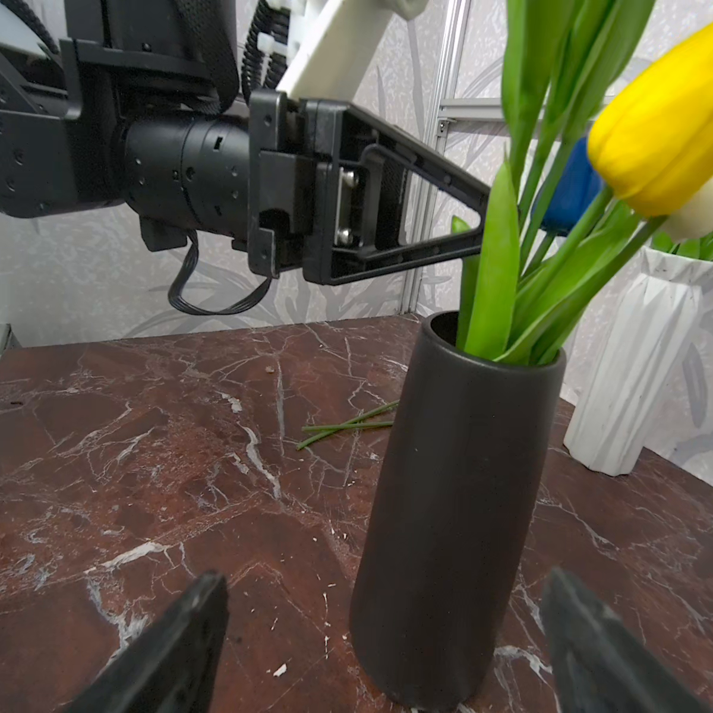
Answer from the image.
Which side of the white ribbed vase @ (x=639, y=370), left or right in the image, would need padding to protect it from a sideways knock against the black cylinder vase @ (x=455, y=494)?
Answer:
left
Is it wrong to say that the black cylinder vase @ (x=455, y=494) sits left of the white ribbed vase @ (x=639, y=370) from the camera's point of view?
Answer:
no
